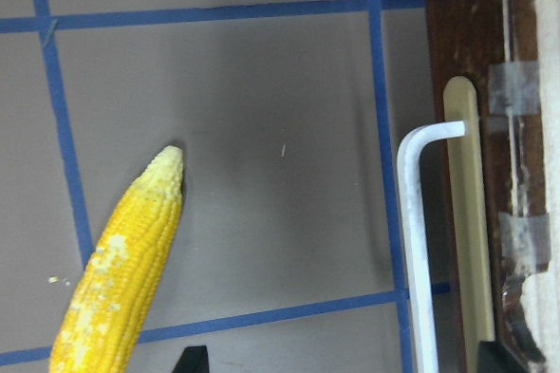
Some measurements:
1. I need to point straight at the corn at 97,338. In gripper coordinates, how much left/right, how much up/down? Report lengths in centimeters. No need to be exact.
left 15 centimeters, then down 5 centimeters
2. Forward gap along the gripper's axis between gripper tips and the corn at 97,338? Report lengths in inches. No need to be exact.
5 inches
